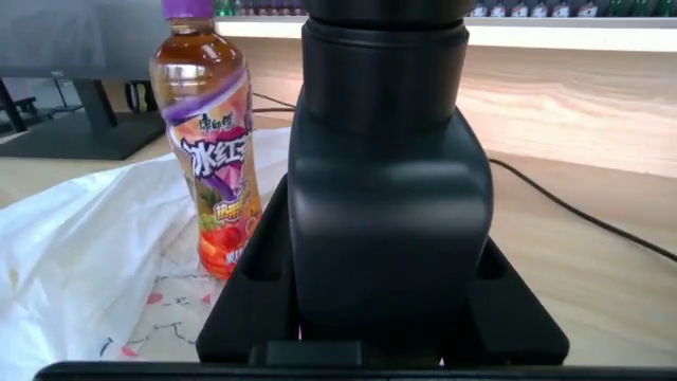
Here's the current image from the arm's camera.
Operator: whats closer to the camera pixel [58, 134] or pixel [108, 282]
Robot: pixel [108, 282]
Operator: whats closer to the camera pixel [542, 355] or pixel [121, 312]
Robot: pixel [542, 355]
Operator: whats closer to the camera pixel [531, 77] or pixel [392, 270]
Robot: pixel [392, 270]
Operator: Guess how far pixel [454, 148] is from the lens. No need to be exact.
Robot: 6 cm
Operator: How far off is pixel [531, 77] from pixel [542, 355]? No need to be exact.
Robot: 47 cm
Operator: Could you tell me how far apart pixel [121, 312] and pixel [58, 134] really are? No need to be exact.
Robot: 49 cm
